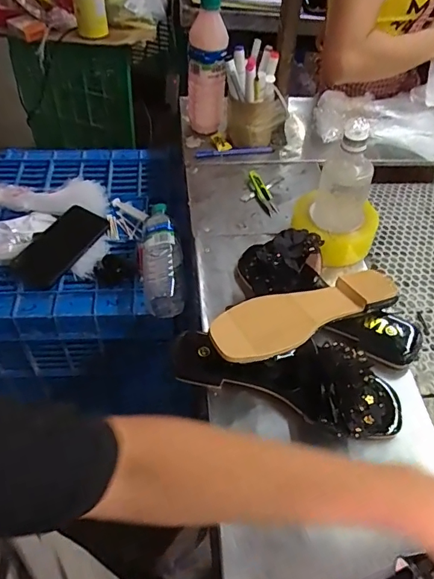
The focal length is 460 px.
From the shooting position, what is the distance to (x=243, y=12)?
131.1 cm

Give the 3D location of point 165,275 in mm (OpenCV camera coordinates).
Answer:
(-76, -21, 688)

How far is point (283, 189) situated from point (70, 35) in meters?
0.993

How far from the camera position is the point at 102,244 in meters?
0.809

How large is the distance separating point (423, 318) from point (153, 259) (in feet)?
1.345

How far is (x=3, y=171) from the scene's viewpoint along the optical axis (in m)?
0.977

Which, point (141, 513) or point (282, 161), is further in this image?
point (282, 161)

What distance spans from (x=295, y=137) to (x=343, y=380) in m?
0.596

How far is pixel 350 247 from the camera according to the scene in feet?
2.065

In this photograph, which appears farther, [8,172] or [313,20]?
[313,20]

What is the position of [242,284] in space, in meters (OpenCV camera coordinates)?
(0.036, -0.008, 0.635)

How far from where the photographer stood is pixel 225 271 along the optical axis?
65.0 centimetres

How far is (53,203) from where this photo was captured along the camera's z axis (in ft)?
2.810

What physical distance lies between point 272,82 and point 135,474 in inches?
26.05

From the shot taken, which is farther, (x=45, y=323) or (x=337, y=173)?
(x=45, y=323)

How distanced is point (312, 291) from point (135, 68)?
1.355m

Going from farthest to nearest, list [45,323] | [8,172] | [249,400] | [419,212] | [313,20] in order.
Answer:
[313,20] > [8,172] > [419,212] > [45,323] > [249,400]

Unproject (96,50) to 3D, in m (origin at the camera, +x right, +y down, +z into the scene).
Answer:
(-0.354, -0.705, 1.369)

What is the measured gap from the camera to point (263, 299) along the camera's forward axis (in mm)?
548

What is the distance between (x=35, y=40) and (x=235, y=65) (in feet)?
2.938

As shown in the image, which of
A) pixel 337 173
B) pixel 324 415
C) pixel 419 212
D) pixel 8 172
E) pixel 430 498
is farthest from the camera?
pixel 8 172

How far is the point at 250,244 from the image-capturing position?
679 mm

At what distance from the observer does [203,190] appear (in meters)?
0.783
